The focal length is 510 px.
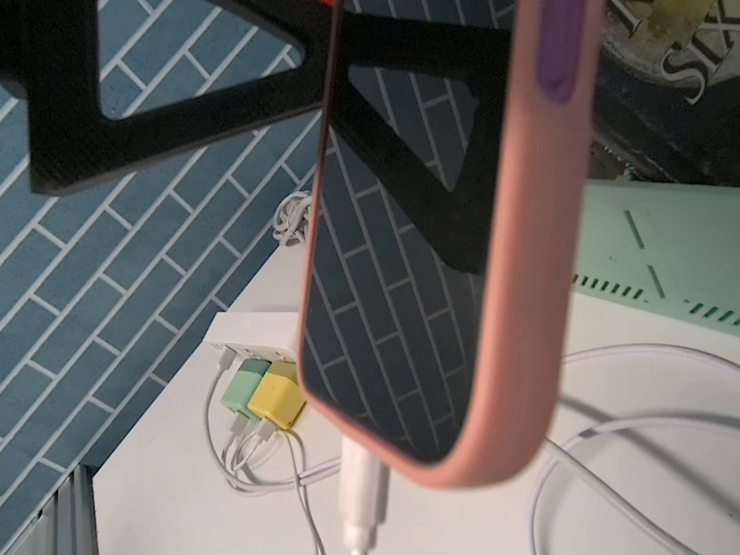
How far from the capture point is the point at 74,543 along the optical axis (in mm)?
484

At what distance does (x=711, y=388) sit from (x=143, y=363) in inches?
23.34

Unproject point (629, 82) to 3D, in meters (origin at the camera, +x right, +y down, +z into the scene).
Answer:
(0.094, -0.066, 0.195)

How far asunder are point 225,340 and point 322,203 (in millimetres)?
382

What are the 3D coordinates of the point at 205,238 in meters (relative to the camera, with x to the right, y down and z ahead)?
(-0.210, -0.045, 0.643)

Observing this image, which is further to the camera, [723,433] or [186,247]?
[186,247]

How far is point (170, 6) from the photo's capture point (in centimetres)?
58.1

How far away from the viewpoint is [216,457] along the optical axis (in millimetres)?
411

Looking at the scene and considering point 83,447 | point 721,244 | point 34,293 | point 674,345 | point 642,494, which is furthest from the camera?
point 83,447

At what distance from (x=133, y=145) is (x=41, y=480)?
2.148ft

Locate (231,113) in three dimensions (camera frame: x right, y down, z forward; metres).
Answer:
(-0.029, -0.031, 0.106)

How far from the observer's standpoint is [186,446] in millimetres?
484

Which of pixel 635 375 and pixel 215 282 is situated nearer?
pixel 635 375

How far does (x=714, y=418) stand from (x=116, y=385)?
61.1cm

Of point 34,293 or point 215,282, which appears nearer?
point 34,293

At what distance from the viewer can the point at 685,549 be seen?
18.4 centimetres

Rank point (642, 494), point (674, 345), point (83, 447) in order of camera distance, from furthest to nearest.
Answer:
point (83, 447)
point (674, 345)
point (642, 494)

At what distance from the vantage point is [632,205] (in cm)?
21.5

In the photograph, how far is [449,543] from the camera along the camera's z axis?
25.8 cm

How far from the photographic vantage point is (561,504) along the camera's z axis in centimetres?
24.0

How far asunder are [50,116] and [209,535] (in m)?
0.368

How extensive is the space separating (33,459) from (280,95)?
649 millimetres

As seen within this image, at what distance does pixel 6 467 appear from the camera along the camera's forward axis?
0.562 meters
